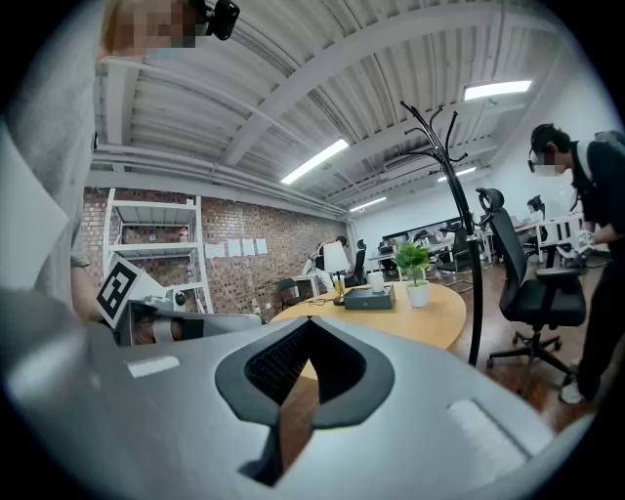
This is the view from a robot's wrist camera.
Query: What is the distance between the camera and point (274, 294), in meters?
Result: Roughly 2.809 meters.
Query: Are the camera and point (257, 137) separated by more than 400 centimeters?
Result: No.
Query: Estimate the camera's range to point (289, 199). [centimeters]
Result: Roughly 346.9 centimeters.
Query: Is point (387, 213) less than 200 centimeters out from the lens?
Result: No.
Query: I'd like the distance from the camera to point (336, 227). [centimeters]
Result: Roughly 560.6 centimeters.
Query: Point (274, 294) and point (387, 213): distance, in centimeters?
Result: Roughly 497.9 centimeters.
